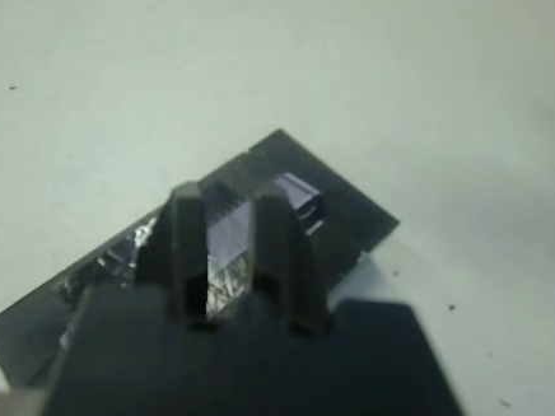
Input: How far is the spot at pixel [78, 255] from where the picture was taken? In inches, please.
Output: 4.4
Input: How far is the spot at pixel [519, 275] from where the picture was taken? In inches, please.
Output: 5.2
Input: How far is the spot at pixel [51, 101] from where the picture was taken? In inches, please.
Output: 5.6
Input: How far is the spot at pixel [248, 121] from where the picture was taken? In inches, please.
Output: 6.0
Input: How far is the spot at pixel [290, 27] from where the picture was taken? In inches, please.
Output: 7.5
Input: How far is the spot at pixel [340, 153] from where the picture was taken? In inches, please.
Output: 5.9
